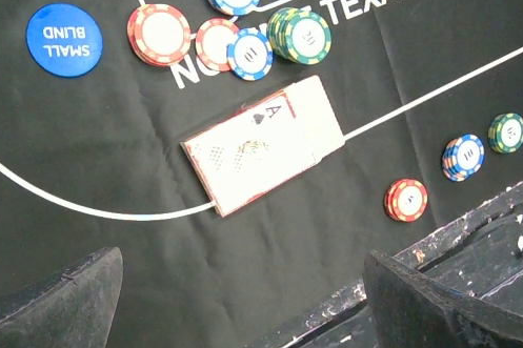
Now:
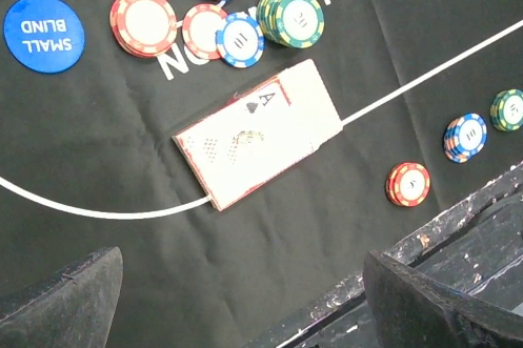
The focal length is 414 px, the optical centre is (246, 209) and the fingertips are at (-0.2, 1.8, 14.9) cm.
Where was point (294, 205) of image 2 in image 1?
[294, 215]
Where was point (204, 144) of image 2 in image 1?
[211, 152]
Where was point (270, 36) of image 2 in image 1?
[279, 51]
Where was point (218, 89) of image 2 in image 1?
[226, 100]
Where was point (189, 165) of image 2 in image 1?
[196, 171]
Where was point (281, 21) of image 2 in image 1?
[290, 38]
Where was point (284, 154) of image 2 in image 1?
[286, 165]
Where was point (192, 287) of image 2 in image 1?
[191, 290]
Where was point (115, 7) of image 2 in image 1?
[133, 18]
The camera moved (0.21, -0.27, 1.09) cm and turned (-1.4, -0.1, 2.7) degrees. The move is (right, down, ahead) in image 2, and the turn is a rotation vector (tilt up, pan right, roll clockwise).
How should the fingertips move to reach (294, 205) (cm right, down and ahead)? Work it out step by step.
Match in image 1: (294, 215)
Lens distortion: small
With the camera's turn undone = (294, 215) rotated by (1.4, 0.1, -2.7) degrees = (295, 203)
Parallax in y = 203 - 205 = -2 px, too small to triangulate
Depth by eye: about 35.6 cm
Right of the camera = (x - centre x) * depth / focal length = (294 - 246) * 35.6 / 414 = 4.1 cm
Down from the camera = (y - centre y) * depth / focal length = (205 - 209) * 35.6 / 414 = -0.3 cm
Offset = (right, down, depth) - fingertips = (4.1, -0.3, 35.6) - (-0.2, 1.8, 14.9) = (4.3, -2.1, 20.7) cm
Is that point where the fingertips would close? no
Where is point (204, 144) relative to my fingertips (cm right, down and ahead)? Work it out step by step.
Match in image 1: (211, 152)
Lens distortion: small
With the camera's turn undone = (211, 152) rotated by (1.4, 0.1, -2.7) degrees = (209, 143)
Parallax in x = 209 - 204 = 5 px, too small to triangulate
Depth by eye: about 30.1 cm
Right of the camera = (x - centre x) * depth / focal length = (204 - 246) * 30.1 / 414 = -3.1 cm
Down from the camera = (y - centre y) * depth / focal length = (144 - 209) * 30.1 / 414 = -4.7 cm
Offset = (right, down, depth) - fingertips = (-3.1, -4.7, 30.1) - (-0.2, 1.8, 14.9) = (-2.9, -6.5, 15.2) cm
Is that point where the fingertips would close? no
